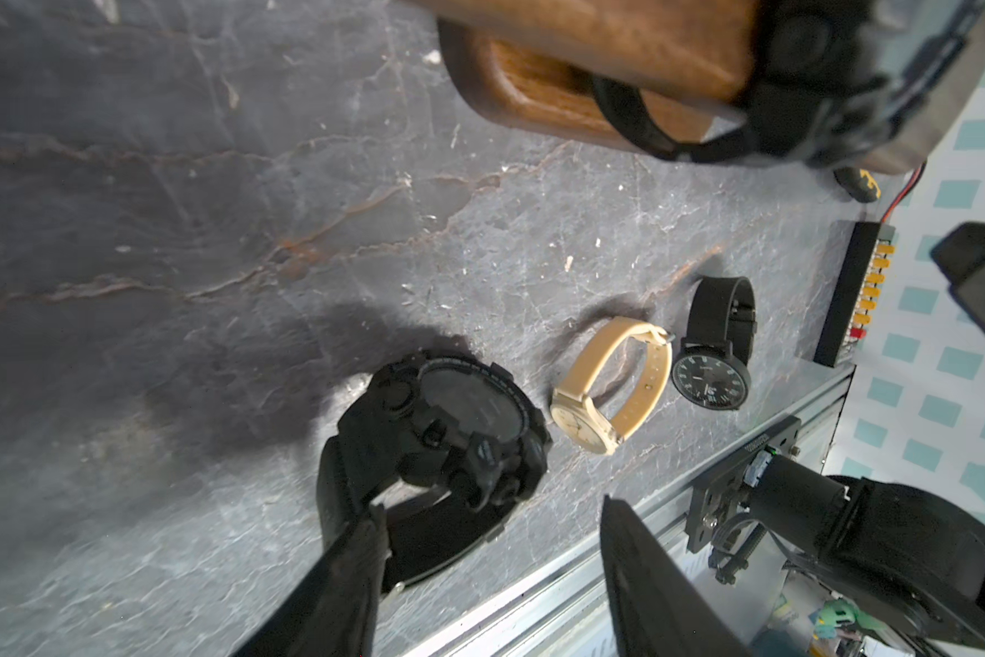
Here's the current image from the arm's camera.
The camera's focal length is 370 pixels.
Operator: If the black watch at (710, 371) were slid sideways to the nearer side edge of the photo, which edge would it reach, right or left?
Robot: Right
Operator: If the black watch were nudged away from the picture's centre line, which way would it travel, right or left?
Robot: Right
